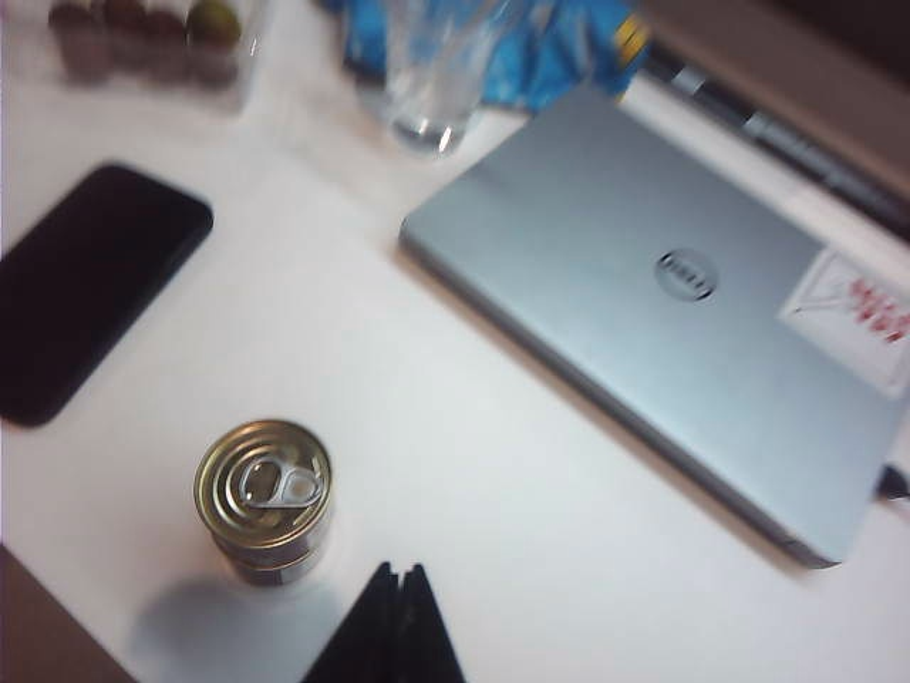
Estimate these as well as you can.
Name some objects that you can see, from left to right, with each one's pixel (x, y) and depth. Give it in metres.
black smartphone: [80, 278], 0.362 m
clear plastic fruit container: [204, 51], 0.450 m
small metal can: [263, 488], 0.264 m
clear drinking glass: [438, 51], 0.392 m
blue plastic package: [555, 46], 0.522 m
silver laptop: [660, 289], 0.424 m

